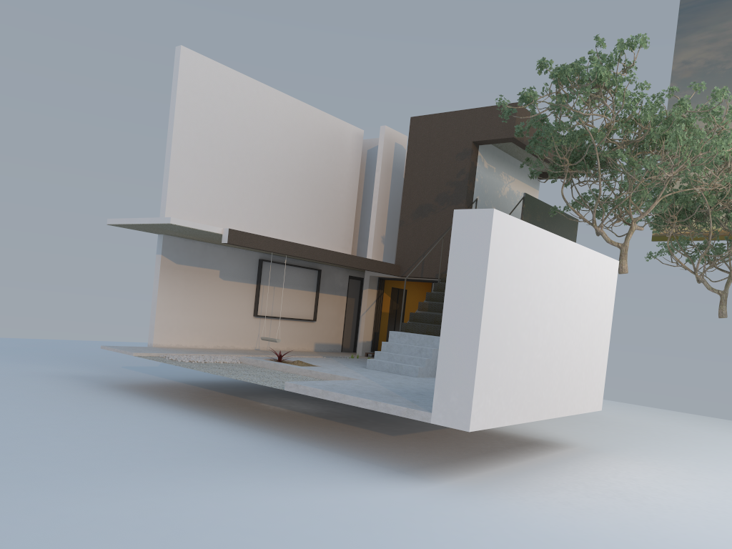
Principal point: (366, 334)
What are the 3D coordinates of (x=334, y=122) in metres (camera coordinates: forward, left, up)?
(15.51, 0.78, 5.20)

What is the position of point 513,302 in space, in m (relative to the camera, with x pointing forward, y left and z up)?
(7.16, -1.67, 0.36)

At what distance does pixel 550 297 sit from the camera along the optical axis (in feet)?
26.1

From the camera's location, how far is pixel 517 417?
298 inches

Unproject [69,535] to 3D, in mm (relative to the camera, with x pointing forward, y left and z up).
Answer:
(4444, 2086, -1415)

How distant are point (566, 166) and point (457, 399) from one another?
23.1 ft

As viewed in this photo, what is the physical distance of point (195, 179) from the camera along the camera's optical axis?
41.3ft

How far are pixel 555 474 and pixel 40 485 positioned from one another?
19.1ft

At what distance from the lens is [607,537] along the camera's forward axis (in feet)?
18.6

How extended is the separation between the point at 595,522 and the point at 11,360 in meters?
12.2

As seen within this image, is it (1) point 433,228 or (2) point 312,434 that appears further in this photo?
(1) point 433,228

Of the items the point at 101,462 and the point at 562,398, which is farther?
the point at 562,398

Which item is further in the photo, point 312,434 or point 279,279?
point 279,279

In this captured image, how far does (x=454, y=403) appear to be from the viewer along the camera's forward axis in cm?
679

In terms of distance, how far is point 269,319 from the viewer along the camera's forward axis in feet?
47.6

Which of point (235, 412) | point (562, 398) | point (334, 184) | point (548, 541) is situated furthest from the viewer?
point (334, 184)

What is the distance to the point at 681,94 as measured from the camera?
74.2 feet

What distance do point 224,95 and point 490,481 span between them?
9.71 metres

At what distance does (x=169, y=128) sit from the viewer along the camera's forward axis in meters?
12.2

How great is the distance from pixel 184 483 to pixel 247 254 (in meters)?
8.53

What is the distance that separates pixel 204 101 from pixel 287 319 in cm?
508

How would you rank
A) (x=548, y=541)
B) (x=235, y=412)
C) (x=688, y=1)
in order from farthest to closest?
(x=688, y=1) → (x=235, y=412) → (x=548, y=541)

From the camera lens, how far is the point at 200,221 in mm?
12788
